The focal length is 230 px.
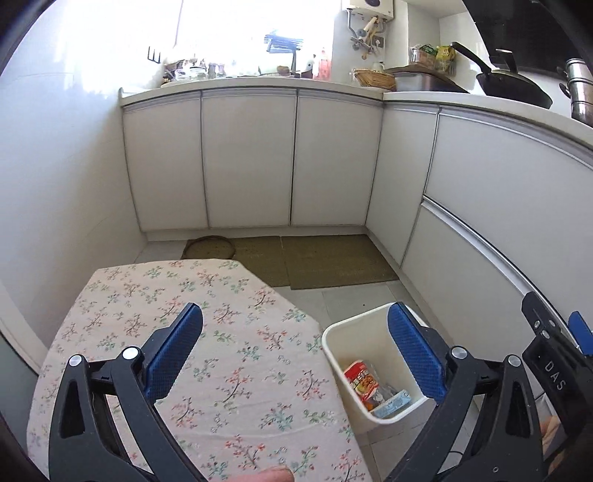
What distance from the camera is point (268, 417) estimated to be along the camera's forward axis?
262 mm

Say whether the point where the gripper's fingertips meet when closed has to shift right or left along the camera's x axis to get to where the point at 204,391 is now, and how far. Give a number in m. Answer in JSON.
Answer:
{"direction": "left", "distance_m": 0.145}

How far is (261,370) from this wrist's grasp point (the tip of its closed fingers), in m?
0.274

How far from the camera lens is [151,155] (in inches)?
33.03

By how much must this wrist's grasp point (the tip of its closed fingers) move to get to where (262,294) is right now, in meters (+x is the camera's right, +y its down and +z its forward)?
(-0.074, 0.082, 0.367)

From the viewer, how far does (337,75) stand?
1.229m

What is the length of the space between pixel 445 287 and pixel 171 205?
3.903ft

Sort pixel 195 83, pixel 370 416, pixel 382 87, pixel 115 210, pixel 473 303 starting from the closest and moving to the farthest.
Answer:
pixel 370 416, pixel 473 303, pixel 195 83, pixel 115 210, pixel 382 87

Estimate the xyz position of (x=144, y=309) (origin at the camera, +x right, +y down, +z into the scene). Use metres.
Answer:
(-0.325, 0.143, 0.398)

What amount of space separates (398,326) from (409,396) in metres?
0.485

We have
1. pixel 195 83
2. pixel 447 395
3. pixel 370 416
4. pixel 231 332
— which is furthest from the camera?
pixel 195 83

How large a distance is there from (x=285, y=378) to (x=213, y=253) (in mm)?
838

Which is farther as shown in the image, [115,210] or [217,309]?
[115,210]

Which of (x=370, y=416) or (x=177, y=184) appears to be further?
(x=177, y=184)

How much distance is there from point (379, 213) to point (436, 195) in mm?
410

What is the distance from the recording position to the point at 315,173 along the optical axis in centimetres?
102.1

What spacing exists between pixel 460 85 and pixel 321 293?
142.0 cm

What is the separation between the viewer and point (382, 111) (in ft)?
2.927

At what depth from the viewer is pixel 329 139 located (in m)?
0.944

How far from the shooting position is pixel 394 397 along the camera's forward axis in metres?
0.406

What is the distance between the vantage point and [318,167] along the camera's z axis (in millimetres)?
1007

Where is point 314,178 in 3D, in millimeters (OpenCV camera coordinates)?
(86, -297, 1034)

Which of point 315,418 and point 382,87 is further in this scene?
point 382,87

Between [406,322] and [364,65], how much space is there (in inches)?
68.06

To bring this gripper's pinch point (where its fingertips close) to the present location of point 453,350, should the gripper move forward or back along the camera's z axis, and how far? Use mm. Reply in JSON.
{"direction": "back", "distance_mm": 66}

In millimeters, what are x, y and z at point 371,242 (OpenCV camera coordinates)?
(418, -1, 1220)

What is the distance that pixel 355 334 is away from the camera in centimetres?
45.8
